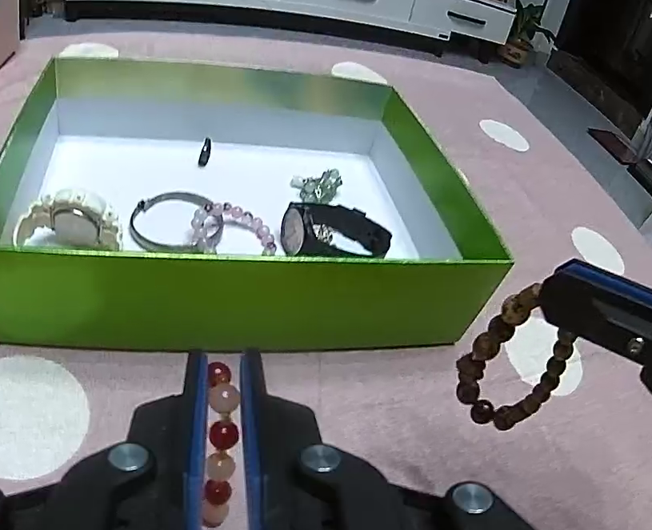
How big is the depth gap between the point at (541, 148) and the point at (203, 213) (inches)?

about 11.1 in

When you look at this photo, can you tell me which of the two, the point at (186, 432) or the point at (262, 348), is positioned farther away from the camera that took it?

the point at (262, 348)

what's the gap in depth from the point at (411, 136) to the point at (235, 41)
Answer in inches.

about 6.7 in

